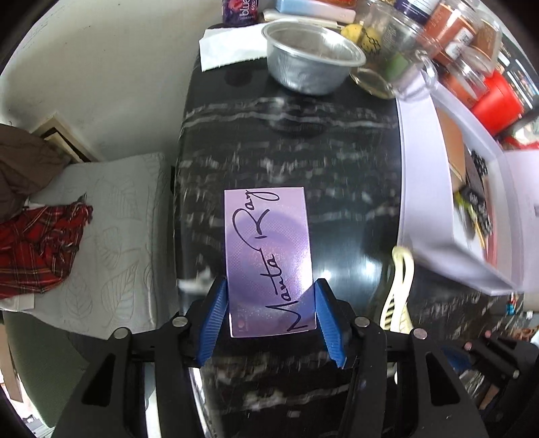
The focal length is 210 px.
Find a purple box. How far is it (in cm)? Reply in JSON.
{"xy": [266, 228], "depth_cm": 11.9}
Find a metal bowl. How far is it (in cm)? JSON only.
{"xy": [309, 58], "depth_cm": 11.4}
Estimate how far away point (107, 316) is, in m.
0.336
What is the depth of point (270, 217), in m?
0.120
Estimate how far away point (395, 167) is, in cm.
16.3
